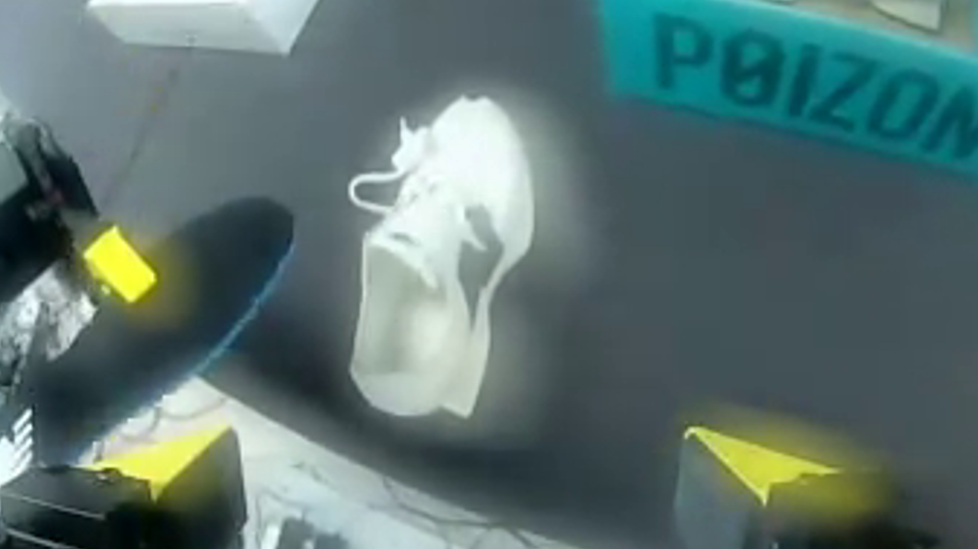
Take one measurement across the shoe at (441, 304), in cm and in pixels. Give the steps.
True size ≈ 25.2 cm
Endpoints: (441, 114), (441, 408)
Apparent size = 408 − 114 = 294 px
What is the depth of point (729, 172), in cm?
50.8
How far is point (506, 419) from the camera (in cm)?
48.9
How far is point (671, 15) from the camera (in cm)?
43.2
